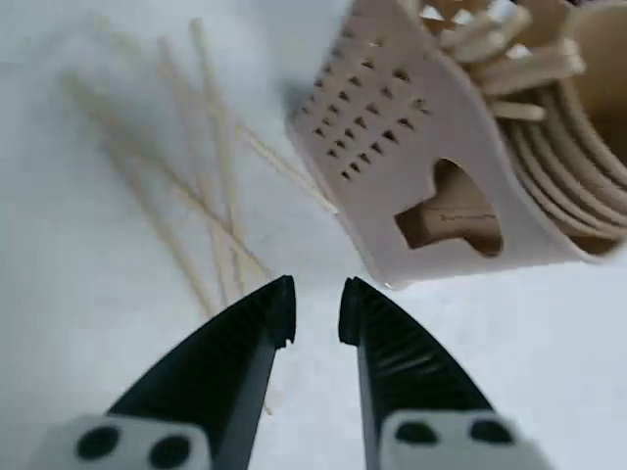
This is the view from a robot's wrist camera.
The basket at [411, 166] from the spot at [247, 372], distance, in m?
0.145
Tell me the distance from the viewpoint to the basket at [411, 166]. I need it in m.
0.212
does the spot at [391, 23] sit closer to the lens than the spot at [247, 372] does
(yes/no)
no
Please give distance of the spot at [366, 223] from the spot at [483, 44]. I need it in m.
0.138
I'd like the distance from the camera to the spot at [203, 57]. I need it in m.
0.322
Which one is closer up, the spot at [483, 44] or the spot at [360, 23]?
spot at [483, 44]
